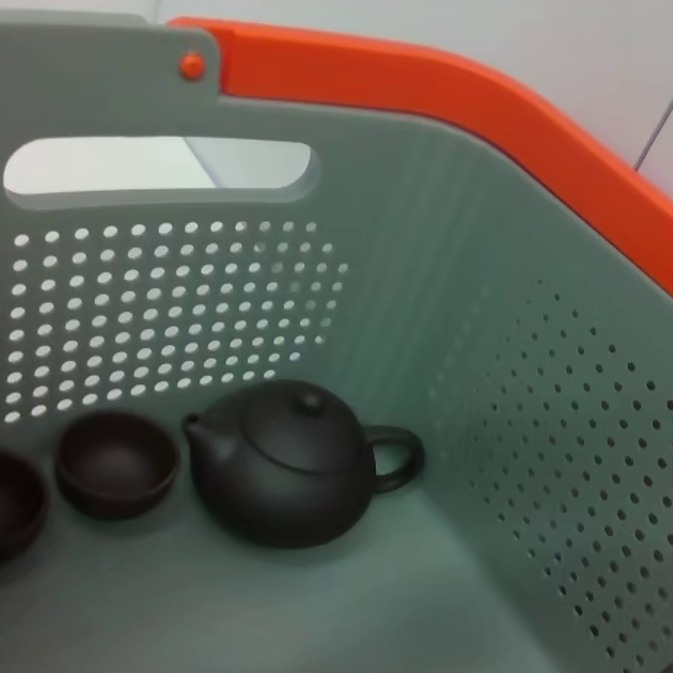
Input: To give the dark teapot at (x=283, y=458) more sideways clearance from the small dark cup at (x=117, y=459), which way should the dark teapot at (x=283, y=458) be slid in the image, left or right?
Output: Right.
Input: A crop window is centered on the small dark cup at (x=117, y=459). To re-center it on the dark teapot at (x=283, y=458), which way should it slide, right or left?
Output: Right.
